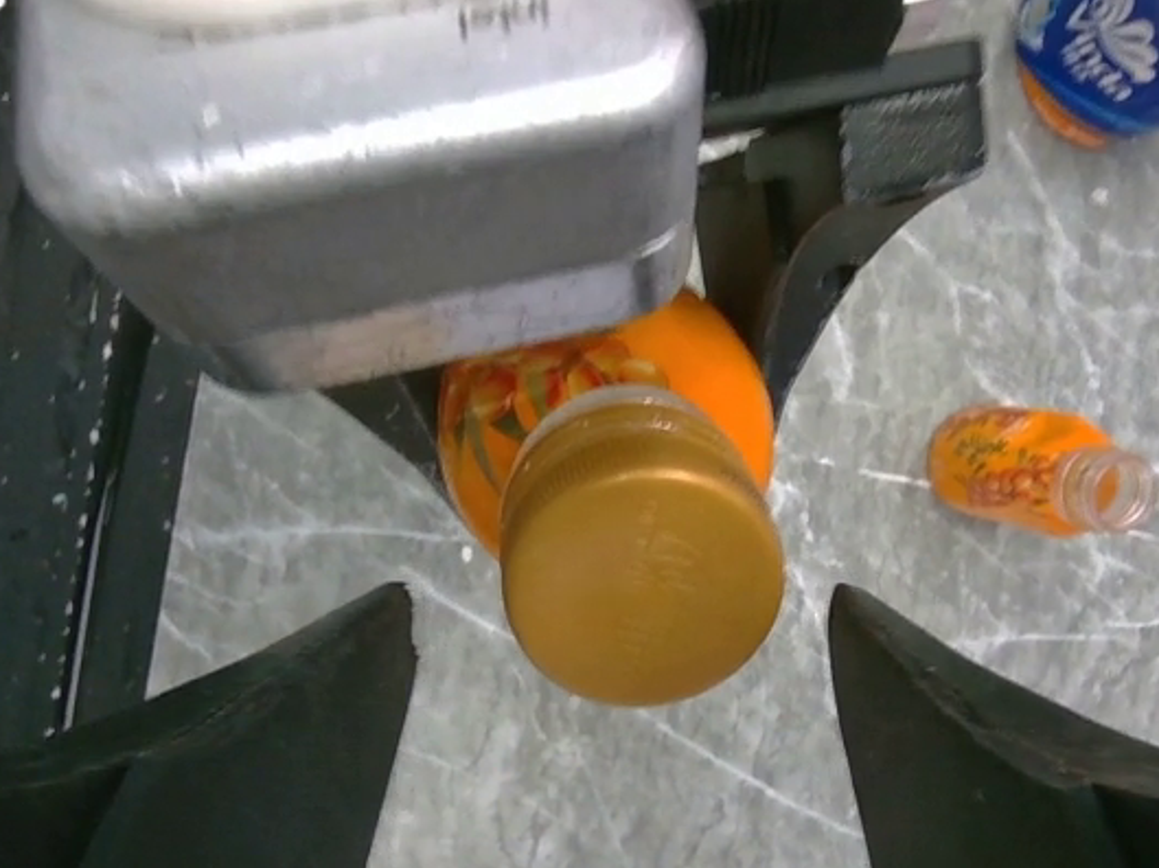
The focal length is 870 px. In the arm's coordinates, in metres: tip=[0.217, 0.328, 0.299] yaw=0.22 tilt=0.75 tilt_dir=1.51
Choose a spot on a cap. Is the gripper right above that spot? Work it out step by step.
Cap: at (640, 538)
Going straight down, the gripper lands at: (619, 606)
Offset right in the picture ≈ -0.003 m
Offset up in the picture ≈ 0.019 m
Picture right, in the arm's axes = (cos(yaw), sin(yaw)) = (cos(0.22), sin(0.22)) = (0.976, 0.218)
Picture up, in the arm's axes = (-sin(yaw), cos(yaw)) = (-0.218, 0.976)
Move = offset right · picture right + offset up · picture up = -0.003 · (0.976, 0.218) + 0.019 · (-0.218, 0.976) = (-0.007, 0.018) m
Goal = tip + move = (0.217, 0.328) + (-0.007, 0.018) = (0.210, 0.346) m
Distance to move = √((-0.007)² + 0.018²) = 0.019 m
Lined up (within 0.02 m)? 0.019 < 0.02, so yes
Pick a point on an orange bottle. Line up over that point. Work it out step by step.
Orange bottle: at (605, 459)
Going straight down, the gripper lands at: (619, 606)
Offset right in the picture ≈ -0.008 m
Offset up in the picture ≈ 0.029 m
Picture right, in the arm's axes = (cos(yaw), sin(yaw)) = (cos(0.22), sin(0.22)) = (0.976, 0.218)
Picture up, in the arm's axes = (-sin(yaw), cos(yaw)) = (-0.218, 0.976)
Move = offset right · picture right + offset up · picture up = -0.008 · (0.976, 0.218) + 0.029 · (-0.218, 0.976) = (-0.014, 0.027) m
Goal = tip + move = (0.217, 0.328) + (-0.014, 0.027) = (0.203, 0.355) m
Distance to move = √((-0.014)² + 0.027²) = 0.030 m
Lined up to begin with (within 0.02 m)? 0.030 ≥ 0.02, so no
